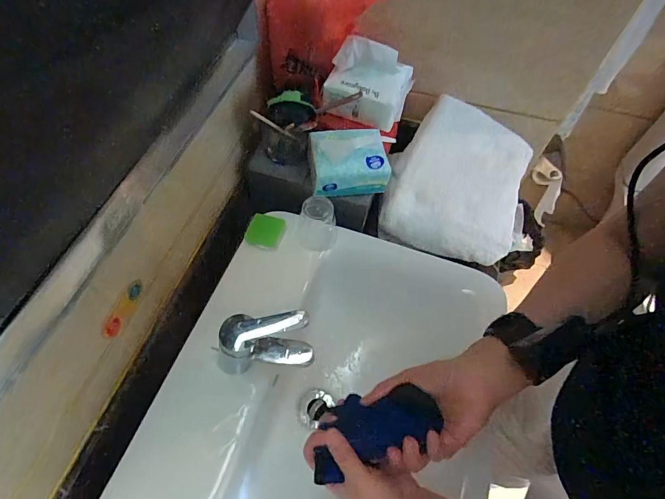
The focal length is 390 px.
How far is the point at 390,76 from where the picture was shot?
2.083 ft

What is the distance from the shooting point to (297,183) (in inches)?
28.17

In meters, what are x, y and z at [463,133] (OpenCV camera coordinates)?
(0.241, -0.214, 0.736)

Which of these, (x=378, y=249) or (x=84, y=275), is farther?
(x=378, y=249)

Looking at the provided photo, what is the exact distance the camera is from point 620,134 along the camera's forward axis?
49.55 inches

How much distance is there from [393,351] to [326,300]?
143 mm

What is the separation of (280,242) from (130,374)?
0.286 meters

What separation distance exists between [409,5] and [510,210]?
0.393m

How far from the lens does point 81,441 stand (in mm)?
480

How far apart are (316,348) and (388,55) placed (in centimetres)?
48.2

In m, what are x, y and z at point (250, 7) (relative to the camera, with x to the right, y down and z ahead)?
(-0.112, -0.331, 0.538)

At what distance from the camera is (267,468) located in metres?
0.585

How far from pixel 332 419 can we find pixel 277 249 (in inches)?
11.75

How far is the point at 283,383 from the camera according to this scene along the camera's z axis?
0.642 m

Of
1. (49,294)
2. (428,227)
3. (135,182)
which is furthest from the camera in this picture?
(428,227)

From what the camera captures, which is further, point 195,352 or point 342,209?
point 342,209

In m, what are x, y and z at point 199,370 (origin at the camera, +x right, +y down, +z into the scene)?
(-0.182, 0.165, 0.534)

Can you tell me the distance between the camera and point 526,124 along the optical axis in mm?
756

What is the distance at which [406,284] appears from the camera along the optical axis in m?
0.656

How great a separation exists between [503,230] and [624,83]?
0.786 metres

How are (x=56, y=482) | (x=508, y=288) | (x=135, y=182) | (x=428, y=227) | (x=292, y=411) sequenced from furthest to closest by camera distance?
(x=508, y=288)
(x=428, y=227)
(x=292, y=411)
(x=56, y=482)
(x=135, y=182)

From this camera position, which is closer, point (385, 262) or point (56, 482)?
point (56, 482)

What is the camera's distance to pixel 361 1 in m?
0.587
